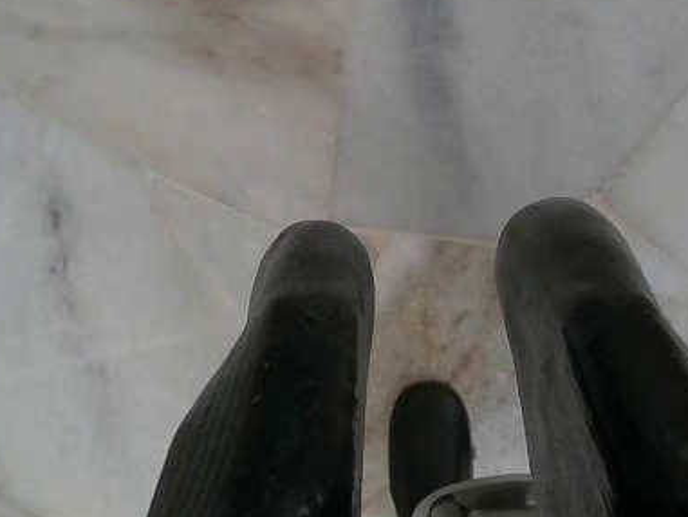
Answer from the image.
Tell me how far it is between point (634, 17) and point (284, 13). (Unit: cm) roughly 31.5 centimeters
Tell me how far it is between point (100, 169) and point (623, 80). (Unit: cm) roughly 47.5 centimeters
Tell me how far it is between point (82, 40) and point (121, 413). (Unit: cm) roughly 33.6 centimeters
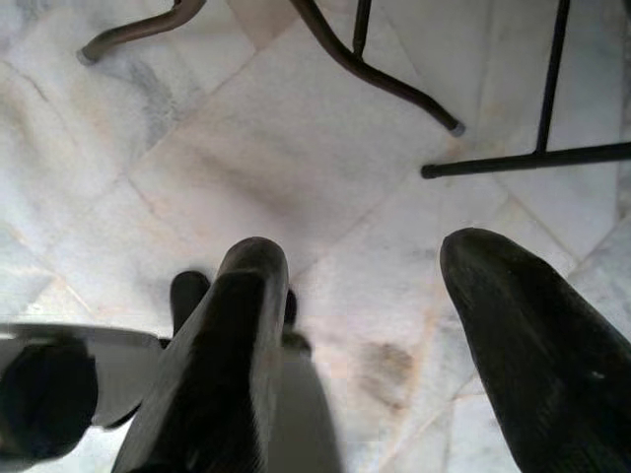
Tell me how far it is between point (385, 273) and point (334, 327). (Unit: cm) roughly 12.1 centimeters
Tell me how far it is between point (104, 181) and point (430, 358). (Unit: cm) roughly 60.2 centimeters
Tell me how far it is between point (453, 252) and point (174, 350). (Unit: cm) roughly 6.7 centimeters
